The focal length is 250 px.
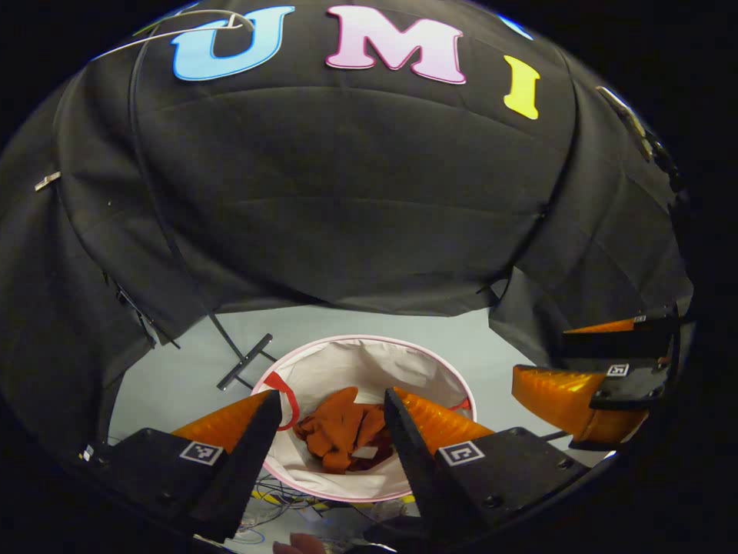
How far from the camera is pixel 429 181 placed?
1.921 ft

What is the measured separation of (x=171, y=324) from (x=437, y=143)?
125.3cm

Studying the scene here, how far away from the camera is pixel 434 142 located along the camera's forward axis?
0.499 m

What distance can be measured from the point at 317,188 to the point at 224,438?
23.52 inches

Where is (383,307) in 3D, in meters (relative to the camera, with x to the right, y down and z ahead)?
(0.062, 0.137, 0.970)

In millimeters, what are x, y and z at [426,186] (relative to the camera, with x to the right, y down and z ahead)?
(157, -267, 596)

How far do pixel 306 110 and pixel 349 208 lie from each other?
12.20 inches

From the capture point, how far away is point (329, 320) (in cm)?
96.8

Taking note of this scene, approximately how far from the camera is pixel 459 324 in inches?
38.96

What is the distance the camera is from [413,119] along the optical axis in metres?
0.447

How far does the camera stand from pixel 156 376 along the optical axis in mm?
708

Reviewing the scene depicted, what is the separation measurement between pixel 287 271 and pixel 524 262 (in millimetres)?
929

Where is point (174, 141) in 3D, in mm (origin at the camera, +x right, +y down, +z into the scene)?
(-453, -387, 363)

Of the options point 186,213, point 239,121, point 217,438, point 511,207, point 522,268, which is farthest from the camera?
point 522,268

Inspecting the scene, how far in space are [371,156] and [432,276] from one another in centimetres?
54.9

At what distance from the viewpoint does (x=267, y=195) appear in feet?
1.814

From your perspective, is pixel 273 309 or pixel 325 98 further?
pixel 273 309

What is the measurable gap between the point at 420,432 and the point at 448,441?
16mm

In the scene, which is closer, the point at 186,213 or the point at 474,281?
the point at 186,213

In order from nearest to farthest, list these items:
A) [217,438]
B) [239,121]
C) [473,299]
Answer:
1. [217,438]
2. [239,121]
3. [473,299]

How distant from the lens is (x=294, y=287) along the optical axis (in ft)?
2.837

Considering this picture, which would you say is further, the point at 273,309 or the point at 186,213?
the point at 273,309

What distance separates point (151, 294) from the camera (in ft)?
2.241
